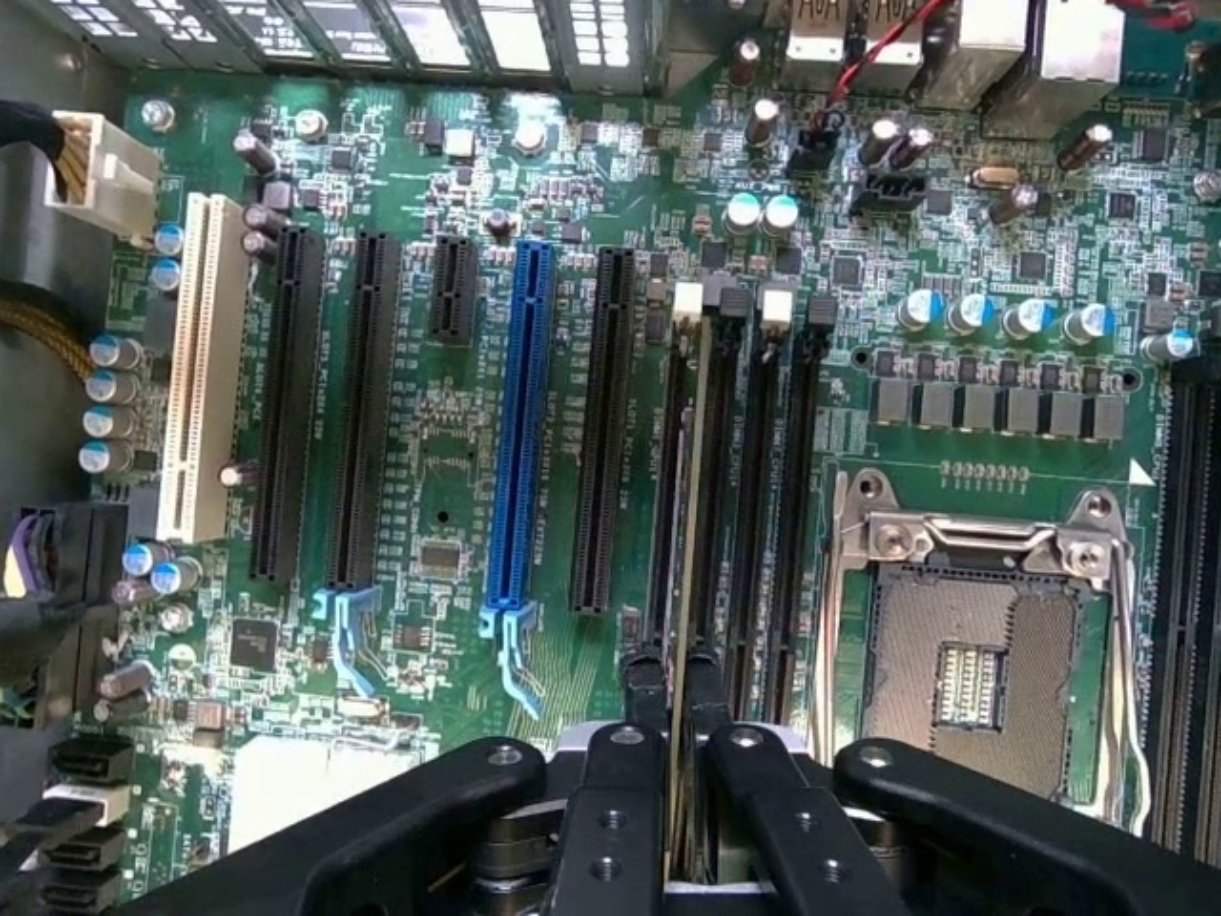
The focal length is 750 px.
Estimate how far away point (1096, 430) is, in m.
0.181
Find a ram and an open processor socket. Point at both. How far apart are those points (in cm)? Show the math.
Ram: pixel (683, 489), depth ≈ 18.8 cm
Open processor socket: pixel (973, 668), depth ≈ 18.5 cm
Difference in the image plane ≈ 8.4 cm
Depth difference = 18.8 - 18.5 = 0.3 cm
Total distance = √(difference in the image plane² + depth difference²) = √(8.4² + 0.3²) = 8.4 cm
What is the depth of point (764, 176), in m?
0.191
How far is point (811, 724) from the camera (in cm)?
18.6
